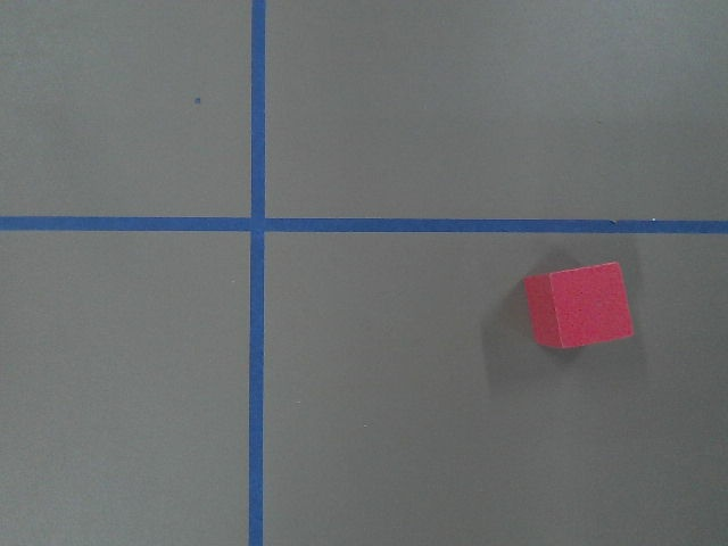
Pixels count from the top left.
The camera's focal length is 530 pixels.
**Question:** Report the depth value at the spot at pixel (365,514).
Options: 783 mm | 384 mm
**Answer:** 384 mm

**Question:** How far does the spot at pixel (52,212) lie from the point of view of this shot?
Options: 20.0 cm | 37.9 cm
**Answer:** 37.9 cm

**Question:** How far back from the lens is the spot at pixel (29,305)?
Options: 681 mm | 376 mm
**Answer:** 376 mm

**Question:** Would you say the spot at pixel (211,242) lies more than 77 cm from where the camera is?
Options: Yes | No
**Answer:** No

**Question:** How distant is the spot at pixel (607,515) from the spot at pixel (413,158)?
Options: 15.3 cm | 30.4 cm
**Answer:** 30.4 cm

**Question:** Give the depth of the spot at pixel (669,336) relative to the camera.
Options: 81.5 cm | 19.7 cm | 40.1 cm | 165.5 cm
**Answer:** 40.1 cm

